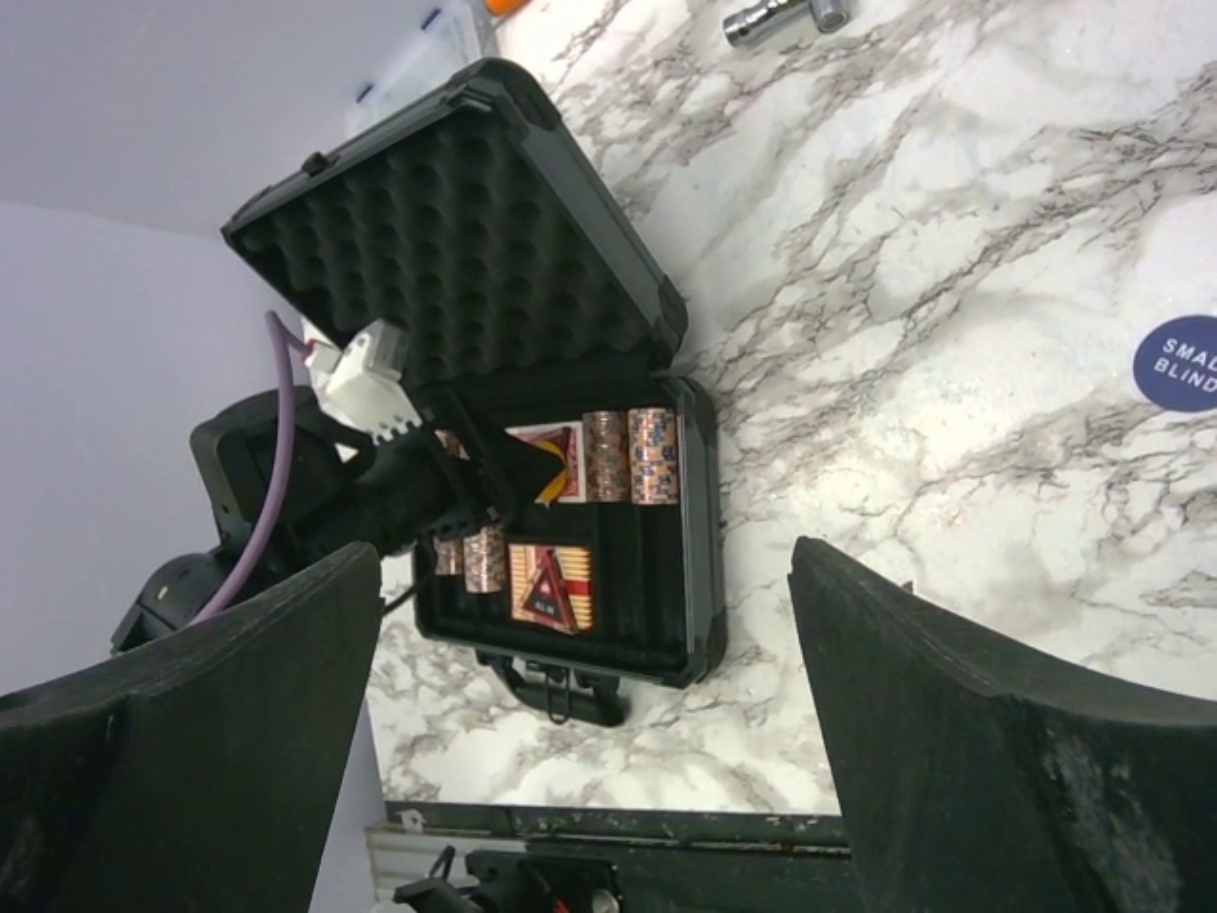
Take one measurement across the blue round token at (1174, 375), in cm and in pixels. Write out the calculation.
Actual span: about 4.6 cm
Edge pixels: (1174, 320), (1174, 411)
Apparent span = 411 - 320 = 91 px
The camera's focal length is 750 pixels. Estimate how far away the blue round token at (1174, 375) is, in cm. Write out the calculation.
Depth = focal length * actual span / apparent span = 750 * 4.6 / 91 = 37.9 cm
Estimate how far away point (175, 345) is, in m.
0.866
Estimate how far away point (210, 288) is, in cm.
91.7
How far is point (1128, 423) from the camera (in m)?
0.385
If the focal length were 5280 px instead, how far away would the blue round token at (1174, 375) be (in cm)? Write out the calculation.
Depth = focal length * actual span / apparent span = 5280 * 4.6 / 91 = 266.9 cm
